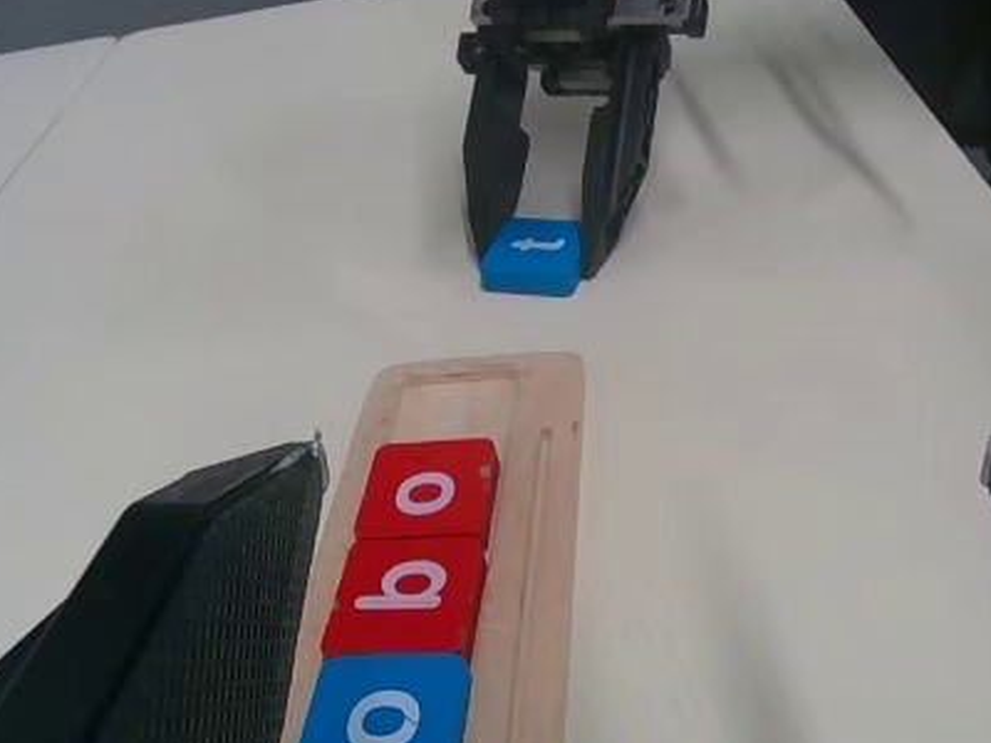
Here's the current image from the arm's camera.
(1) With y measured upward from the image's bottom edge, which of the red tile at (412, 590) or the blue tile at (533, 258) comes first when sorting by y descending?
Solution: the blue tile
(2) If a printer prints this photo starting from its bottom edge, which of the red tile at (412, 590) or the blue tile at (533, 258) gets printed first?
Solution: the red tile
